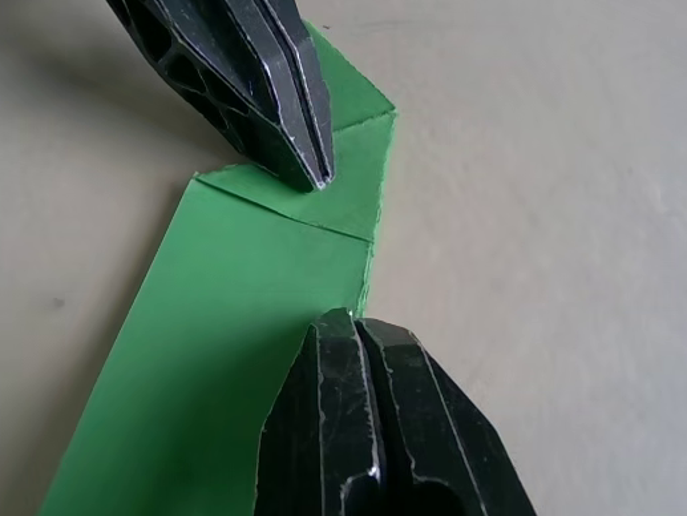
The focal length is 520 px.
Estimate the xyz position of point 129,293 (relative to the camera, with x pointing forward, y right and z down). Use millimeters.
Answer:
(105, -44, 7)

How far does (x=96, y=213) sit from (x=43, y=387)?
39mm

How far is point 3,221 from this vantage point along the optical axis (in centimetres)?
10.7

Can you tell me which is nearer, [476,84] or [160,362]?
[160,362]

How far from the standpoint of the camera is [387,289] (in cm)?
12.0

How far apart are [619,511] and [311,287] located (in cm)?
7.7

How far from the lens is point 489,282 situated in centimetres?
12.7

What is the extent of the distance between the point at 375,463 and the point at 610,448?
78 mm

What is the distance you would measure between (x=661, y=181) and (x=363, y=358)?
13.4cm

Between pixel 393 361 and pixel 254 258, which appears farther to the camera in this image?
pixel 254 258

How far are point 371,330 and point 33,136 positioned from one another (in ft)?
0.307

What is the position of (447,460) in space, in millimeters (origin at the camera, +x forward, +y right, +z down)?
(61, 12, 24)

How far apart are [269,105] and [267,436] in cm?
6.8

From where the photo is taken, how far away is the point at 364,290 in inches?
4.56

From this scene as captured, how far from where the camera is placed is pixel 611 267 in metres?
0.140

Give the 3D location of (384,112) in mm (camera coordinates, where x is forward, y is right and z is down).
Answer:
(145, 11, -40)

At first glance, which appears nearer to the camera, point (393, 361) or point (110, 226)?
point (393, 361)

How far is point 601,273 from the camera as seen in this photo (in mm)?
138

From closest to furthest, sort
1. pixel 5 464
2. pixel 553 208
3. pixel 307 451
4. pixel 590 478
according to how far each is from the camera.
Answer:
pixel 307 451 < pixel 5 464 < pixel 590 478 < pixel 553 208

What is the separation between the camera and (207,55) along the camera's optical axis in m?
0.103

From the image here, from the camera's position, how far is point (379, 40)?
165 millimetres

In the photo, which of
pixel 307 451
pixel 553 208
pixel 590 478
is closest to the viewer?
pixel 307 451

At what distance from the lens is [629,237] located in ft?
0.484
